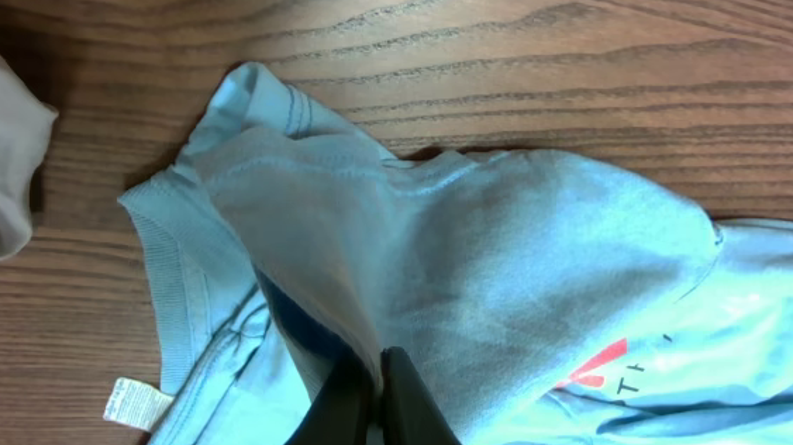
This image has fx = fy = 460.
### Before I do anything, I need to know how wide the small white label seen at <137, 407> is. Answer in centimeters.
2.5 centimeters

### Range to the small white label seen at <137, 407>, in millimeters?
220 millimeters

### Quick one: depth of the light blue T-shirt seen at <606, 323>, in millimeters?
207 millimeters

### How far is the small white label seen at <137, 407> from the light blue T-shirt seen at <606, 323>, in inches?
8.9 inches

